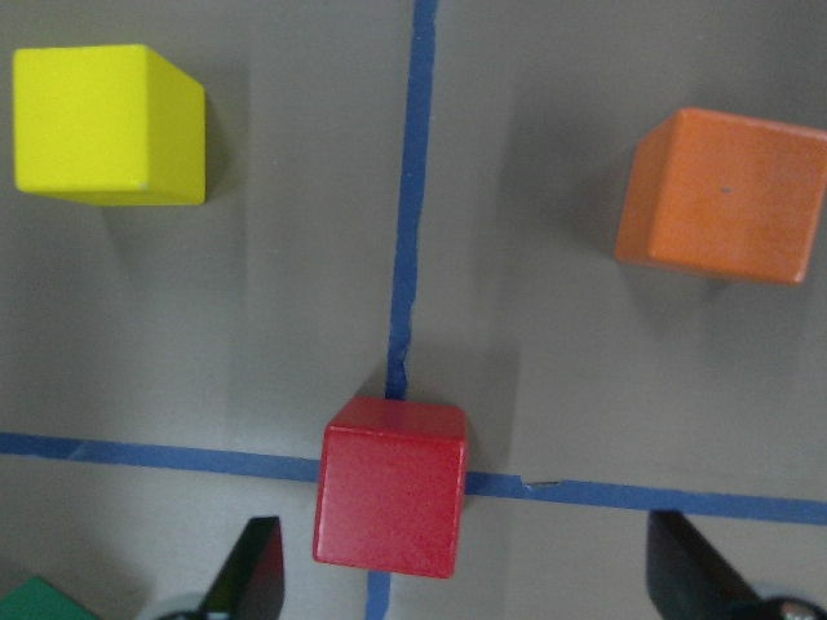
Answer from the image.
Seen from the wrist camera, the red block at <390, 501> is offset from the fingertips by 21 mm left.
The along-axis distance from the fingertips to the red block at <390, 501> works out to 43 mm.
